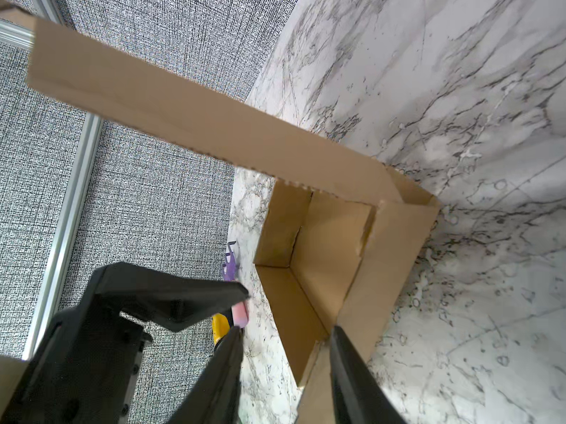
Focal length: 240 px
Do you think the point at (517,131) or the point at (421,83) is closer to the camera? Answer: point at (517,131)
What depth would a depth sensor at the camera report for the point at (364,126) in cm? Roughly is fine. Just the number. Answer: 23
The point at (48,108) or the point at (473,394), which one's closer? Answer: point at (473,394)
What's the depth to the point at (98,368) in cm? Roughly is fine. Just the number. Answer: 13
